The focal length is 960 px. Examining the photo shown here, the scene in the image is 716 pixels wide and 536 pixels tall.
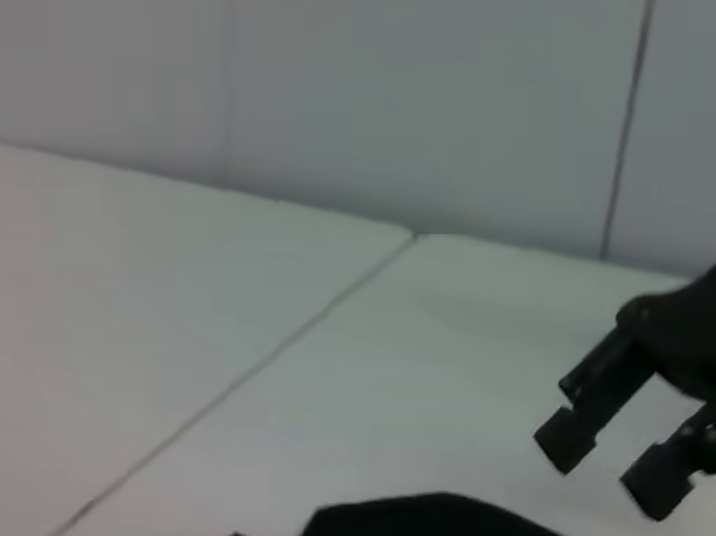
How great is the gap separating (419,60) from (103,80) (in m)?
0.334

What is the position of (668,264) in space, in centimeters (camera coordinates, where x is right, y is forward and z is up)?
(26.7, 82.5, 0.3)

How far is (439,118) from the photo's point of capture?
0.857 meters

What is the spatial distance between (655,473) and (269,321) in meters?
0.353

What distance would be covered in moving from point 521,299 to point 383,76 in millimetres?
254

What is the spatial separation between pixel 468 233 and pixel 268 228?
18.4cm

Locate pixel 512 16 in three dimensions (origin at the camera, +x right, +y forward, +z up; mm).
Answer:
(129, 802, 211)

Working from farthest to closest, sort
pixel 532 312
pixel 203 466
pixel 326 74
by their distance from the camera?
pixel 326 74 > pixel 532 312 > pixel 203 466

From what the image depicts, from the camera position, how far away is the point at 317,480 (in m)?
0.510

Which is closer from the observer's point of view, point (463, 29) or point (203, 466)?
point (203, 466)

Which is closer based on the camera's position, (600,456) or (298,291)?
(600,456)

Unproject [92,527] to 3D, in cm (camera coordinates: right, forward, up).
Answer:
(-12.7, 46.5, -12.5)

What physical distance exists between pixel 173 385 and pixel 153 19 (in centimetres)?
46.4

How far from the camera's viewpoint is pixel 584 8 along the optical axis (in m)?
0.778

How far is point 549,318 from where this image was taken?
2.345 feet

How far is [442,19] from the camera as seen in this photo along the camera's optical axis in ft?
2.704

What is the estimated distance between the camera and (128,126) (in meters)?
0.980

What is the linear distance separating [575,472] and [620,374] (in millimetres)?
137

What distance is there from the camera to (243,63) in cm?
90.9

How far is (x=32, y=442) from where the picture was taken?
1.736 feet

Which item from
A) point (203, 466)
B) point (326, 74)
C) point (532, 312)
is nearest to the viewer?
point (203, 466)

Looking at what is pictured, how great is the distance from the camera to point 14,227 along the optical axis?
82.2 cm

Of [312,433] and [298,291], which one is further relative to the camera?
[298,291]
